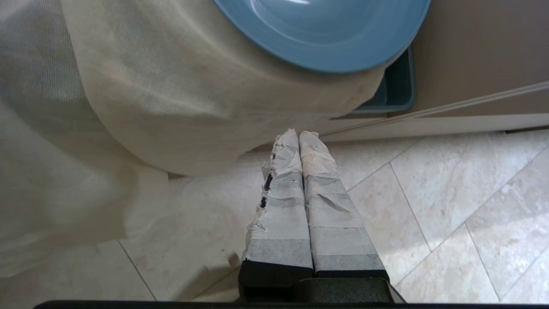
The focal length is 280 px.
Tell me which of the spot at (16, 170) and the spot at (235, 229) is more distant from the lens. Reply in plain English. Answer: Out of the spot at (16, 170) and the spot at (235, 229), the one further from the camera is the spot at (235, 229).
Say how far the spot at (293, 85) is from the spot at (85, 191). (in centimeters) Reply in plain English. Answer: Straight-line distance, the spot at (293, 85) to the spot at (85, 191): 20.0 cm.
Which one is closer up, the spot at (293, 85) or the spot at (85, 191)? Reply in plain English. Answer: Out of the spot at (293, 85) and the spot at (85, 191), closest to the camera is the spot at (293, 85).
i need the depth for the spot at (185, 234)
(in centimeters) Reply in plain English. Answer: The spot at (185, 234) lies at roughly 63.8 cm from the camera.
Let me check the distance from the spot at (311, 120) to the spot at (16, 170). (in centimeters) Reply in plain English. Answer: The spot at (311, 120) and the spot at (16, 170) are 23.7 cm apart.
